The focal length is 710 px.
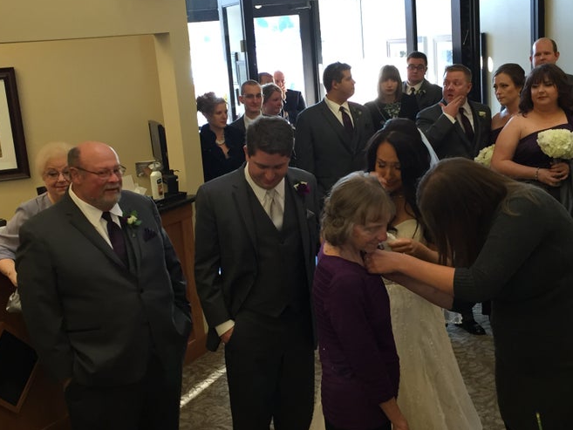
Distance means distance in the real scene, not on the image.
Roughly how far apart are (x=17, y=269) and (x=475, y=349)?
10.2 ft

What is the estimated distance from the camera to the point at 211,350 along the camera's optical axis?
304 centimetres

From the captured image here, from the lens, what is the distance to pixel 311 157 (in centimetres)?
516

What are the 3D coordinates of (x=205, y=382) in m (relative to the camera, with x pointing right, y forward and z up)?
(-0.52, 4.53, -1.08)

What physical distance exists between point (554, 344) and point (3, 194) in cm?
498

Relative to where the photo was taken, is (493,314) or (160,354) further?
(160,354)

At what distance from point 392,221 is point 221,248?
0.72 m

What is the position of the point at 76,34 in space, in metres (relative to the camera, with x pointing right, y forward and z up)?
(-1.25, 4.21, 1.07)

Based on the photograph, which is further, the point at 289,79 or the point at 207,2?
the point at 289,79

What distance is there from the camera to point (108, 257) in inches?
109

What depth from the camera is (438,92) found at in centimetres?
620

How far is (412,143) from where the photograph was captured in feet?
9.76

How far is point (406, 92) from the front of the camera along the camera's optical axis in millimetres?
6338

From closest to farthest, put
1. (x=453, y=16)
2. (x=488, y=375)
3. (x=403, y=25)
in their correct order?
1. (x=488, y=375)
2. (x=453, y=16)
3. (x=403, y=25)

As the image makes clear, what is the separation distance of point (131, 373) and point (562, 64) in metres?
6.90

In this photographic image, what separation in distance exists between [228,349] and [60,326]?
68 centimetres

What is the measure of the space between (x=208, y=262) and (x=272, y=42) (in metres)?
8.51

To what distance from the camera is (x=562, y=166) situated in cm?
437

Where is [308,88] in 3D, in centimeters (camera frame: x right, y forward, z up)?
(35, 1122, 200)

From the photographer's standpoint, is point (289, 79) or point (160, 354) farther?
point (289, 79)

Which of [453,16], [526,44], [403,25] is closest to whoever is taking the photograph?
[453,16]

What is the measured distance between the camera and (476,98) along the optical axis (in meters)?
8.22

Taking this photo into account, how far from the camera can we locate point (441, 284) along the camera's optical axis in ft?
7.21
